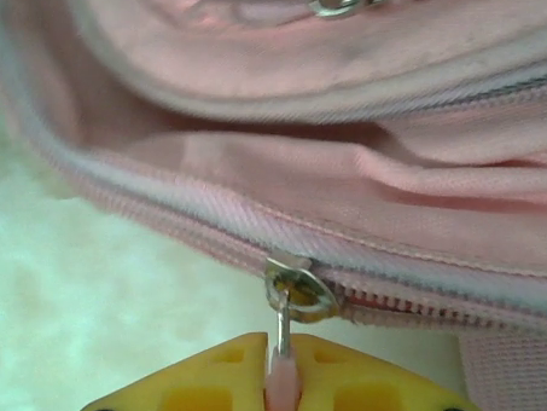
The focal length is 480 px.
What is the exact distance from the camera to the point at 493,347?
109 millimetres

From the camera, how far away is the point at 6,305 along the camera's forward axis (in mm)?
188

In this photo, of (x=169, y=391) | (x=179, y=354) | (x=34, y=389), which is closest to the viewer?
(x=169, y=391)

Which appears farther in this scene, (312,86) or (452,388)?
(452,388)

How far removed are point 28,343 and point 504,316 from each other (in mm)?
170

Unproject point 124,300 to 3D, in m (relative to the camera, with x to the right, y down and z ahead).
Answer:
(-0.052, 0.033, 0.166)

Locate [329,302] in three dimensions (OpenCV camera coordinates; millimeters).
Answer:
(9, 16, 79)

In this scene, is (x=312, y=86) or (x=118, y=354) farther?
(x=118, y=354)

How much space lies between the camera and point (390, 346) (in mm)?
129

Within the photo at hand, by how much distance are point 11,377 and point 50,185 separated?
74mm

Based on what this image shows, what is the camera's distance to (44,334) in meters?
0.177

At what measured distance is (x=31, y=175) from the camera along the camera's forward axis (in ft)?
0.649

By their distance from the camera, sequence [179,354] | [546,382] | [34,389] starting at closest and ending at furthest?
[546,382] → [179,354] → [34,389]

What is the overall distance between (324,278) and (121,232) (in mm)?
115

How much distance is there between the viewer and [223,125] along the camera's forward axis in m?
0.098

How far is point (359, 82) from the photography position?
8.0 centimetres

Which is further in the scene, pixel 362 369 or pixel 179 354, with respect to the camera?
pixel 179 354

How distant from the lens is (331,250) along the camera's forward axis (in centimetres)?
7.6

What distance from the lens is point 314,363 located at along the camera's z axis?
0.079m

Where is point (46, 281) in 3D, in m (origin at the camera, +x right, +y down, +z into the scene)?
(-0.087, 0.029, 0.182)

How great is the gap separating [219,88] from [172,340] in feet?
0.303
